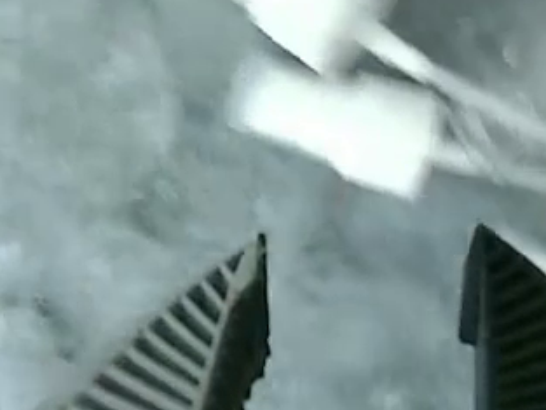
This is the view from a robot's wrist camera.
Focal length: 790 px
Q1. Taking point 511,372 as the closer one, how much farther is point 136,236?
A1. approx. 0.078 m

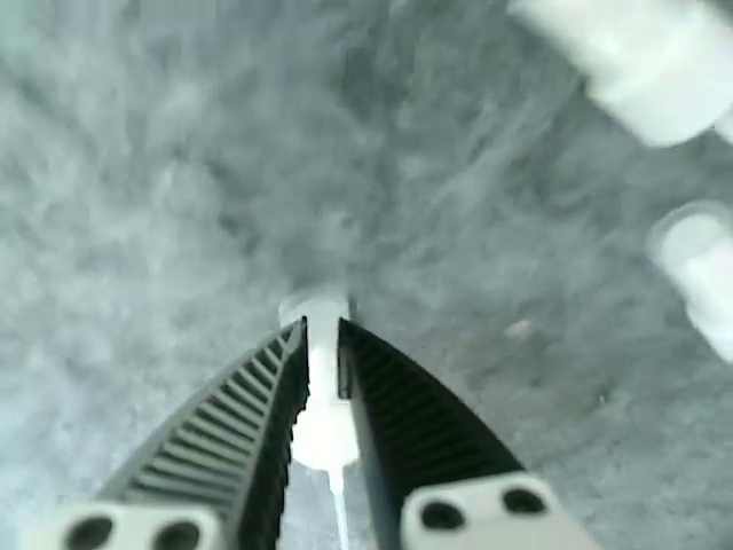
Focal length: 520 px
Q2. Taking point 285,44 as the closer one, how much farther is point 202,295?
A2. approx. 0.034 m

